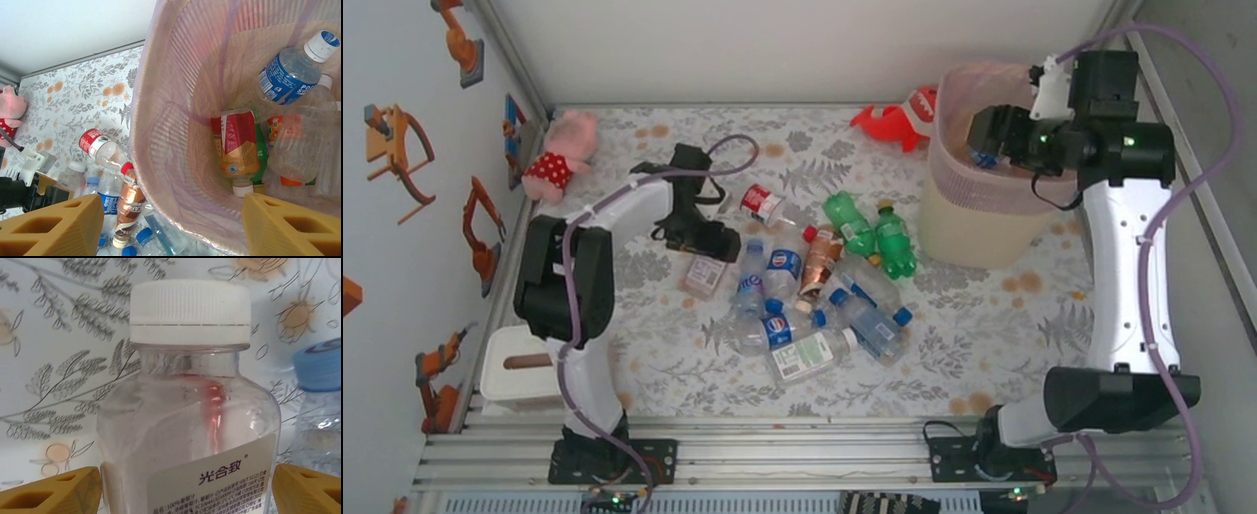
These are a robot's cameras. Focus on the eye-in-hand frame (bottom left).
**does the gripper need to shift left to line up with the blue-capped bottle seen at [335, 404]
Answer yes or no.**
no

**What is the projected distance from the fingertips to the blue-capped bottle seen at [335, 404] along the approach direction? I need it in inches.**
1.8 in

